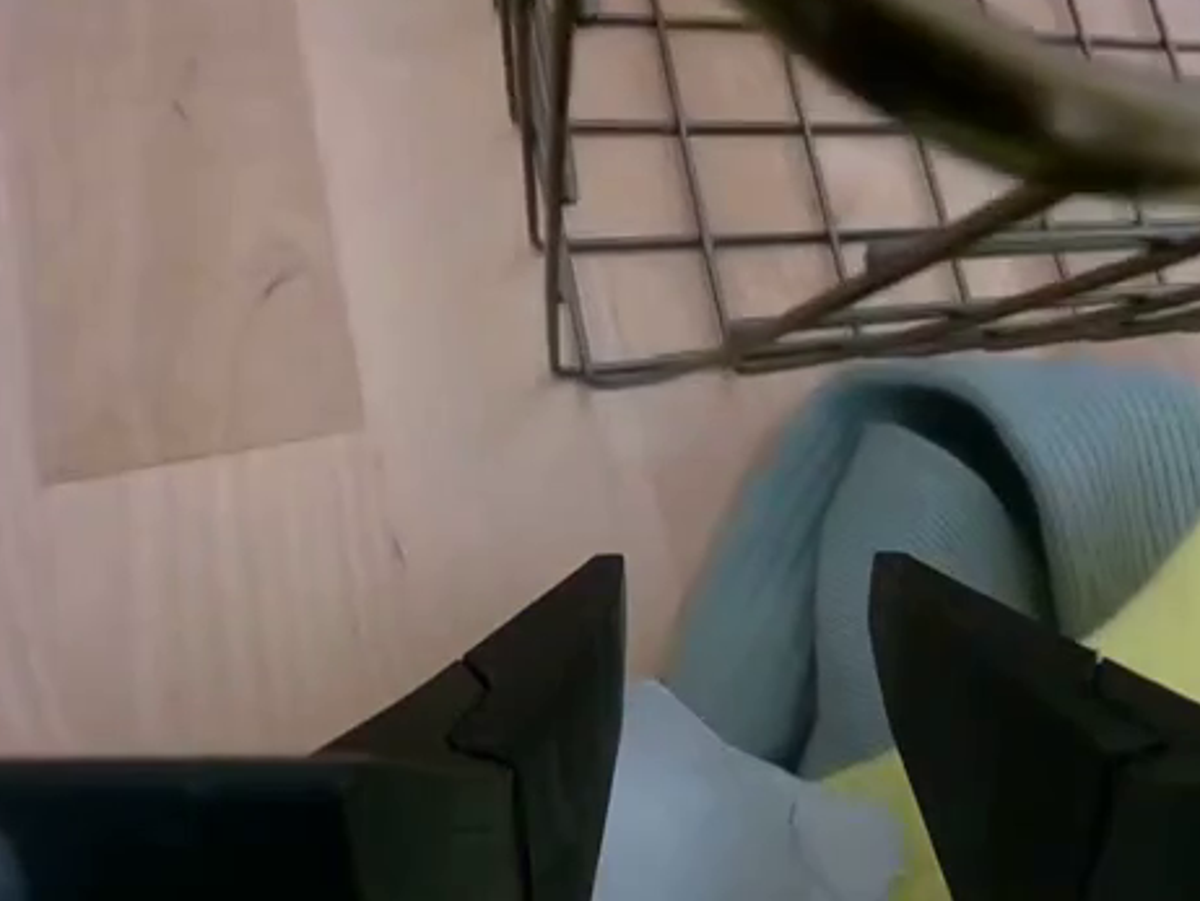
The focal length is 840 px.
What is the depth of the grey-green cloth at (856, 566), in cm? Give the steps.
Physical size ≈ 10.3 cm
Edge pixels: (669, 675), (1179, 379)
Size in the image = √((1179 − 669)² + (675 − 379)²) = 590 px
Depth = focal length × physical size / size in the image = 840 × 10.3 / 590 = 14.7 cm
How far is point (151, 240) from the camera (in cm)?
13.8
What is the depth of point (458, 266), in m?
0.152
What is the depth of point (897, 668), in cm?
9.5
